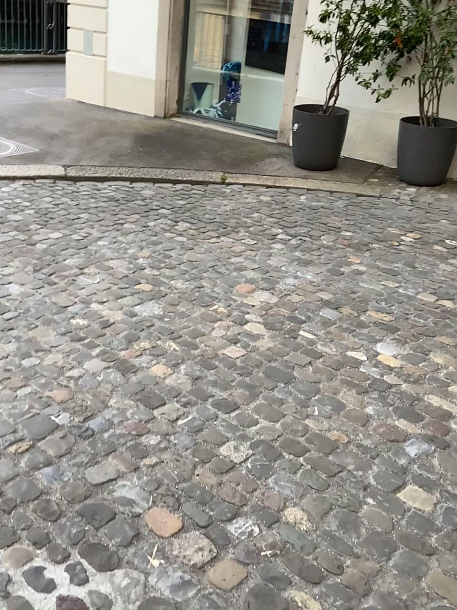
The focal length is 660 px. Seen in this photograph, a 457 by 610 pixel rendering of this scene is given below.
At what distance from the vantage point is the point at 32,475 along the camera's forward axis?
85.9 inches

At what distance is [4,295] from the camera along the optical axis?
343 cm

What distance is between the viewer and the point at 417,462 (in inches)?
91.5

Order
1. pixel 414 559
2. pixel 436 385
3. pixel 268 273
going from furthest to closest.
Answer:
pixel 268 273
pixel 436 385
pixel 414 559

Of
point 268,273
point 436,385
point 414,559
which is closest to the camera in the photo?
point 414,559

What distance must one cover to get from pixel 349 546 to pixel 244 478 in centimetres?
42

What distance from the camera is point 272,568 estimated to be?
187 cm

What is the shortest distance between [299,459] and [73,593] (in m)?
0.88

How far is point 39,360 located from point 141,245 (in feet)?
4.90

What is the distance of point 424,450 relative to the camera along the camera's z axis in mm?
2390

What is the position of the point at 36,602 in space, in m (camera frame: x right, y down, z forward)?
(-0.49, 0.76, 1.74)

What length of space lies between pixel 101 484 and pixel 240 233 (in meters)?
2.60

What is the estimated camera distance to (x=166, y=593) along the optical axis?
5.84 feet

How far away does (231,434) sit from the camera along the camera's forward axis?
2426mm

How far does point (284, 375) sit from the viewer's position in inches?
111

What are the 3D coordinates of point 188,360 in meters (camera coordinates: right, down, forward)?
(-0.17, 0.24, 2.88)

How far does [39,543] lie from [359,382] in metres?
1.44

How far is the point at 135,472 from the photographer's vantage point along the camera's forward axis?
2211 millimetres

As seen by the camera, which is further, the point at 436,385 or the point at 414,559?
the point at 436,385

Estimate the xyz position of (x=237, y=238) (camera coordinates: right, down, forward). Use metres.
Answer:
(0.06, -0.43, 4.36)

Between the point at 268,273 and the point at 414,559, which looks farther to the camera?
the point at 268,273

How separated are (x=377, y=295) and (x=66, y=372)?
1.77 meters

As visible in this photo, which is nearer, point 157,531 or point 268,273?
point 157,531
